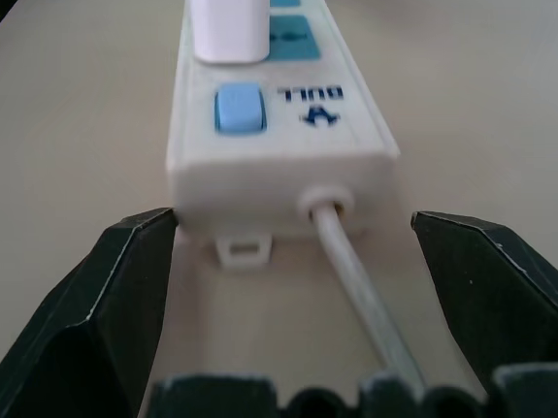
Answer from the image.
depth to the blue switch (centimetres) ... 10
